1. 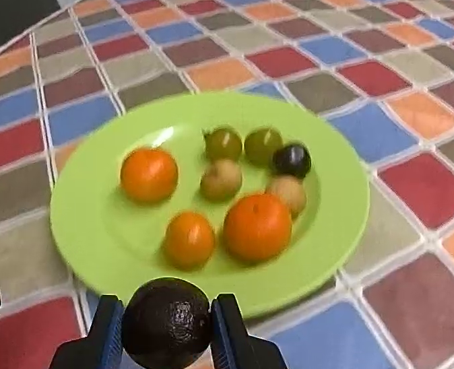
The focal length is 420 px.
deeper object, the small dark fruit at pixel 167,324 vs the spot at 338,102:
the spot at 338,102
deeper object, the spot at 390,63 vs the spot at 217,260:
the spot at 390,63
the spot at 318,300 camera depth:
232 mm
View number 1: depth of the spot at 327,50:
472 mm
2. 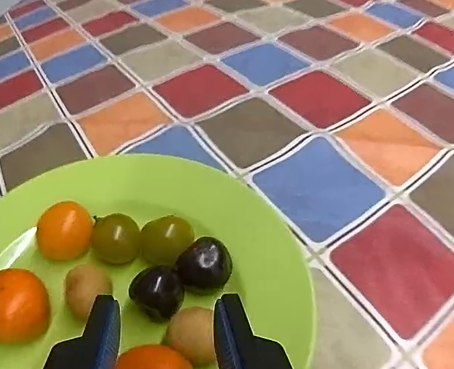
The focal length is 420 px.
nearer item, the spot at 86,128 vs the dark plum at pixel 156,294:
the dark plum at pixel 156,294
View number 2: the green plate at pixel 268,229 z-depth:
220 mm
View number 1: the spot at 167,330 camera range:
105 mm
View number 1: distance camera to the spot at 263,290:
219 mm
